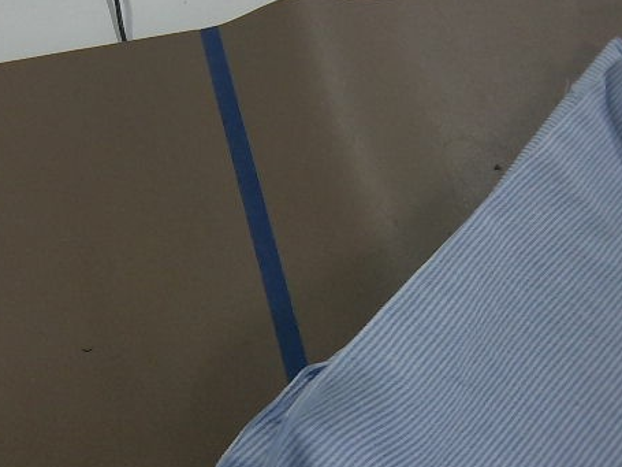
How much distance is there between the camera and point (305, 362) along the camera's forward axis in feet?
0.894

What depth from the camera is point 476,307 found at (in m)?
0.279

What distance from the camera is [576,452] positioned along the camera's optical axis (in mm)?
264

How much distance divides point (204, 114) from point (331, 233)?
0.090 meters

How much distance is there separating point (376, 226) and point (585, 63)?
0.497ft

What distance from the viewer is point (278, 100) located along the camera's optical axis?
1.070 feet

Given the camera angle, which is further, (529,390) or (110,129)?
(110,129)

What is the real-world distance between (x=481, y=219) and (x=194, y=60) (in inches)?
6.52

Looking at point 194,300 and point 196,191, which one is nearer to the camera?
point 194,300

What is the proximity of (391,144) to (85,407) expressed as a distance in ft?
0.618

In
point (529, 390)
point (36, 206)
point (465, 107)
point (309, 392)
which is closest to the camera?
point (309, 392)

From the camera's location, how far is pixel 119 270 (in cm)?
28.4

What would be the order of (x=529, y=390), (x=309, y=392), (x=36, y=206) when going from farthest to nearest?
(x=36, y=206), (x=529, y=390), (x=309, y=392)

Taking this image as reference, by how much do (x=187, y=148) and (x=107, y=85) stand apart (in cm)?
5.6

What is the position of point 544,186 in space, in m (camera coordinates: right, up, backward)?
(0.107, 0.021, -0.303)

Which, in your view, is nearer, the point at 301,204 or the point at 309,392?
the point at 309,392

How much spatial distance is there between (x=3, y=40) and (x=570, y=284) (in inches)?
16.21

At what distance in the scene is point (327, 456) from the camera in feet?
0.794

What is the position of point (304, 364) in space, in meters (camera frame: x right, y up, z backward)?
(-0.003, -0.056, -0.272)

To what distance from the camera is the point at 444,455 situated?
25.6cm

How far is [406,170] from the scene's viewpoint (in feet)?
1.034

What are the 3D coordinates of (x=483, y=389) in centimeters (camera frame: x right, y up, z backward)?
(7.2, -6.5, -26.9)

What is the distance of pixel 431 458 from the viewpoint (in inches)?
9.99
